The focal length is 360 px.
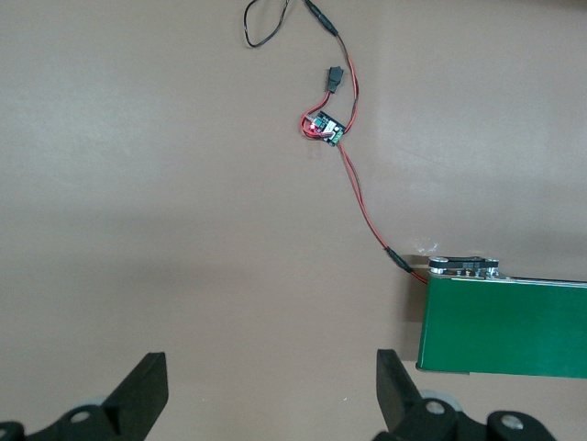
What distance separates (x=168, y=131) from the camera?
0.558 meters

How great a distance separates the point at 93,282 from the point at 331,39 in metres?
0.549

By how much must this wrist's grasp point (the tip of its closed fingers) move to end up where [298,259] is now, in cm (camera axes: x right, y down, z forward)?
(1.4, -0.4, 42.9)

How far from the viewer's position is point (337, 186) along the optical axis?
0.578 metres

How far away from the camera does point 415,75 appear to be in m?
0.556

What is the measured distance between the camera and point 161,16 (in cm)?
53.3

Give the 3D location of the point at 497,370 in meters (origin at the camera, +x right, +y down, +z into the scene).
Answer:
(0.316, 0.229, 0.553)

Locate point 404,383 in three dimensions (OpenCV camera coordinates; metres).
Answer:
(0.037, 0.054, 0.120)

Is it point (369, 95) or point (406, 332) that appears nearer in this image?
point (369, 95)

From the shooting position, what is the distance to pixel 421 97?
561mm

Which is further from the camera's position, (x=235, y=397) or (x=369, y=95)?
(x=235, y=397)

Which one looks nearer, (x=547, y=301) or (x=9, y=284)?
(x=547, y=301)

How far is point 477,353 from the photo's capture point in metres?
0.550

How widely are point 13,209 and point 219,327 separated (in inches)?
15.05

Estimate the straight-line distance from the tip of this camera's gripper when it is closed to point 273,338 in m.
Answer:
0.467

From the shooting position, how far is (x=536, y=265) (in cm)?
60.6

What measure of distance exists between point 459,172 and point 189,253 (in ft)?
1.522

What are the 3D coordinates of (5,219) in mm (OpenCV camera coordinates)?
(-469, -9, 568)

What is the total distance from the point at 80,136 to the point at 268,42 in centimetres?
32.8

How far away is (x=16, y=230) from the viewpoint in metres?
0.571

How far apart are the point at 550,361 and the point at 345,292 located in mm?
335

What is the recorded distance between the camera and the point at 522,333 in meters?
0.547

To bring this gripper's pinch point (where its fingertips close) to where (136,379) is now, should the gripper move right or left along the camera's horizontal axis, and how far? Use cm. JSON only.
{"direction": "left", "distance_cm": 4.6}

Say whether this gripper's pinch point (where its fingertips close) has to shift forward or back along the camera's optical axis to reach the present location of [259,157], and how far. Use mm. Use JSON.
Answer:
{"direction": "forward", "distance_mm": 404}

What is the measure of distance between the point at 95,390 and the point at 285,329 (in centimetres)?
34.8
